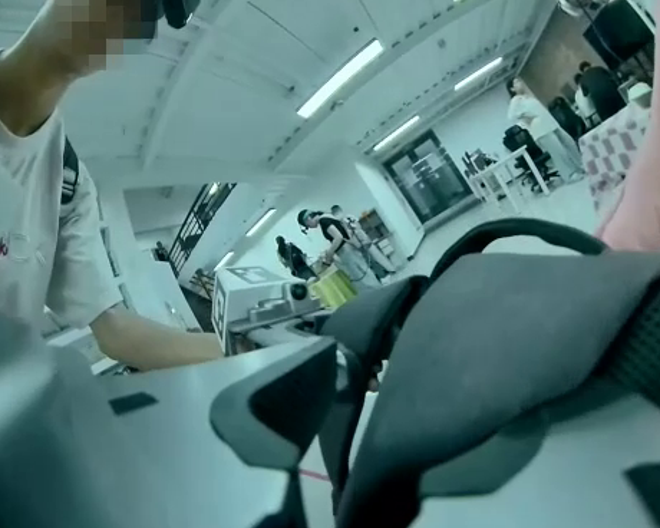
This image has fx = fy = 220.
What distance separates the surface at <323, 83> from the surface at <362, 75>, in m? A rough figure will do. Number only. Answer: 0.9
Checking: how far is the surface at <458, 161> from my camera right now, in m? A rough figure will do. Number only. Answer: 3.9
Estimate the camera's range to the surface at <251, 205>. I need it in m. A rough figure will do. Number only. Answer: 4.9
Which is nearer to us in this shot, the surface at <502, 105> or the surface at <557, 71>? Answer: surface at <557, 71>
From where this photo was taken, how far away is the surface at <323, 83>, in m? A rough figure will do. Number only. Answer: 1.9
Which has the lower depth value, the surface at <253, 253> or the surface at <362, 75>? Answer: surface at <362, 75>
